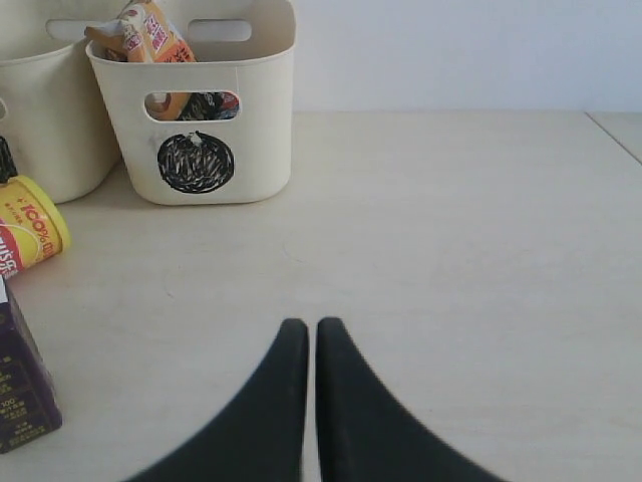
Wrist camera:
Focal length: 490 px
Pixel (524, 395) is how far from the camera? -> About 31.1 cm
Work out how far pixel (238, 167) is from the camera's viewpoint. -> About 45.5 cm
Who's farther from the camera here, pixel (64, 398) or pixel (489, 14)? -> Pixel (489, 14)
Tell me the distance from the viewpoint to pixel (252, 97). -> About 41.3 cm
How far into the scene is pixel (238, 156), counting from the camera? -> About 44.8 cm
